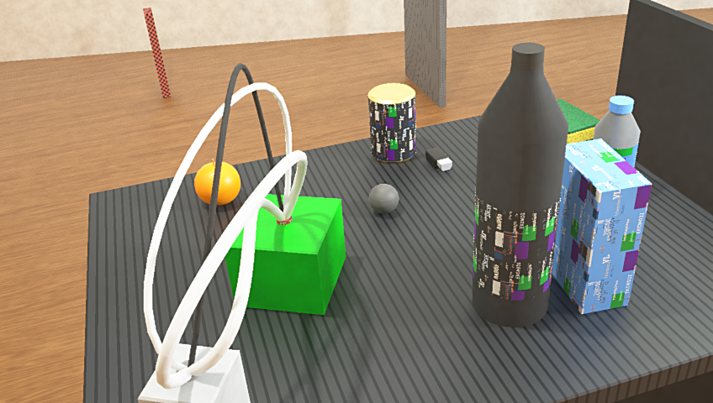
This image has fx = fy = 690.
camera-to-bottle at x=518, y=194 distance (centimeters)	68.2
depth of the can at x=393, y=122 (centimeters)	106.7
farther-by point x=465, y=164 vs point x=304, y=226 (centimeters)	28.4
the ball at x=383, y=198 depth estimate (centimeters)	95.9
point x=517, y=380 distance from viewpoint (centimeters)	70.9
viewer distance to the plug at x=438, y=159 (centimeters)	107.9
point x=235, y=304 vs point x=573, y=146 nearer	point x=235, y=304
